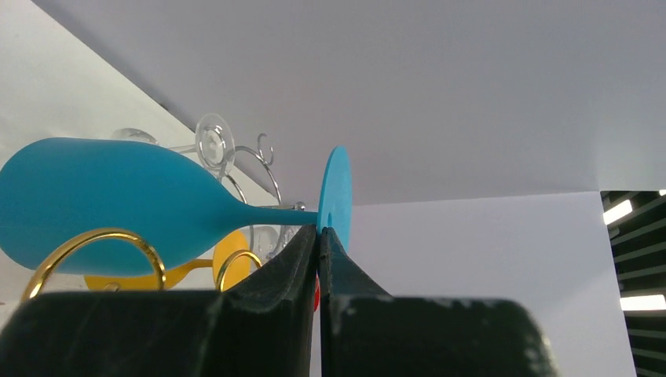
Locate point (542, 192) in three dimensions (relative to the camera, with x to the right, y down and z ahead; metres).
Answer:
(0.607, 0.000, 0.969)

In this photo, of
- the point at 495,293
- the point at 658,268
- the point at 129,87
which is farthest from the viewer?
the point at 658,268

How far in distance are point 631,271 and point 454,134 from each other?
10.103 ft

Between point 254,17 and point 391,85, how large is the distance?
23.5 cm

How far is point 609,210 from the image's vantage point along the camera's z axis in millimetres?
2964

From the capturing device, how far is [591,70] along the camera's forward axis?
1.629 ft

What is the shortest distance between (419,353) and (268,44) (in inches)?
20.55

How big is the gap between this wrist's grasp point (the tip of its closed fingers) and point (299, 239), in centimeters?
2.9

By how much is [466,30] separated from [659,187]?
85.4cm

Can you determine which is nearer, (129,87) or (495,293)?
(129,87)

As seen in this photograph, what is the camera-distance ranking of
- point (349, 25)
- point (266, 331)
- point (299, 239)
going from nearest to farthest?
point (266, 331)
point (299, 239)
point (349, 25)

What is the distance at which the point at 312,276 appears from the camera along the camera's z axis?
0.089 metres

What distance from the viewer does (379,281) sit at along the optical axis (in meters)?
1.038

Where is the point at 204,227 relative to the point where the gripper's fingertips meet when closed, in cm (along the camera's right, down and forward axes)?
(-5.2, -0.1, 0.5)

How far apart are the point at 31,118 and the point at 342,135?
0.495m

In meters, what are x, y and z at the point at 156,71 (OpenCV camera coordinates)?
(-0.287, -0.200, 0.555)

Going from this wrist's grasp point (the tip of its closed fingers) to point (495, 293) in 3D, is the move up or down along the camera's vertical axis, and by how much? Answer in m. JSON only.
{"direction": "down", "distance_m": 0.265}

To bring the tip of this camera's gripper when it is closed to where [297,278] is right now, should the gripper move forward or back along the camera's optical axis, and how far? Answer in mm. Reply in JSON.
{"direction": "back", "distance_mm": 62}

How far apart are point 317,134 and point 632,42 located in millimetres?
514

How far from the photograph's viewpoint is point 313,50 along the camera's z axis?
497 millimetres

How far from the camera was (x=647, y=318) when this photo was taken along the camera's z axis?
2.613 meters

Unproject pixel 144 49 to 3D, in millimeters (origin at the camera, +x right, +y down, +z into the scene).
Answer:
(-283, -217, 511)

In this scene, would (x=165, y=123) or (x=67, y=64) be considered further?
(x=165, y=123)

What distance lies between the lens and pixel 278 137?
2.420 ft

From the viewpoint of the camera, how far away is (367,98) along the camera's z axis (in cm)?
59.5

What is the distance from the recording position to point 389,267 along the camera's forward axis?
1.045 m

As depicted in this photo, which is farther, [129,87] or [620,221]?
[620,221]
